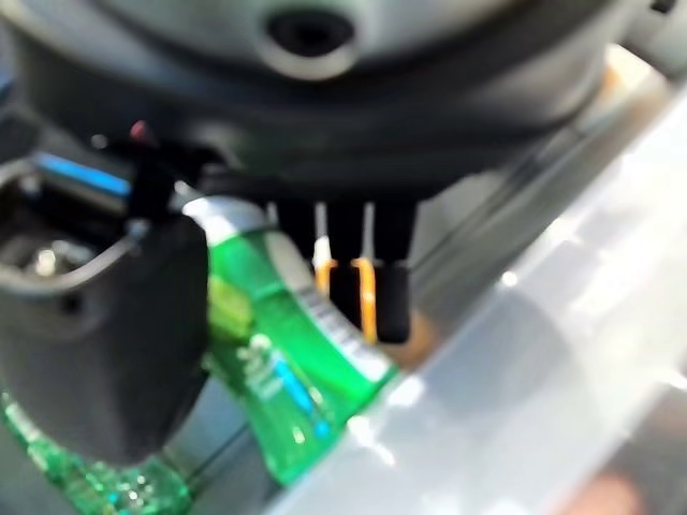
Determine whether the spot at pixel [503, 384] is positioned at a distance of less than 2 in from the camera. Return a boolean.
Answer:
false
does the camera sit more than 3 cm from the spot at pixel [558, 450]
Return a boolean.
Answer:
true
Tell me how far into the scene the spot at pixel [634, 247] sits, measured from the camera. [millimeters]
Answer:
approximately 88 mm
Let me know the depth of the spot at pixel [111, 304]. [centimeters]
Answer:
approximately 4.7 cm
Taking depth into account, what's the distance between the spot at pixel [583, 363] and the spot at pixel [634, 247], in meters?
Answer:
approximately 0.036 m
